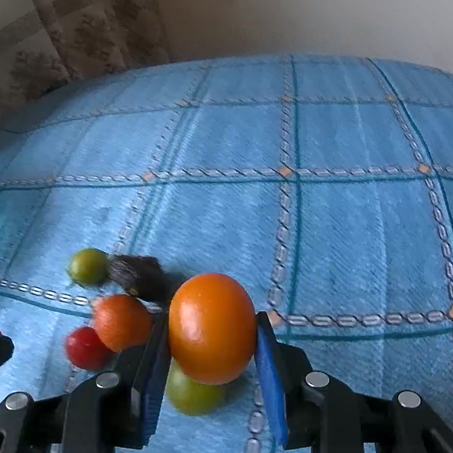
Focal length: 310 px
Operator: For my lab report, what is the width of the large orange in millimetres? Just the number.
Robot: 31
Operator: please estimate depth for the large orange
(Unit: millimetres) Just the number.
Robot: 102
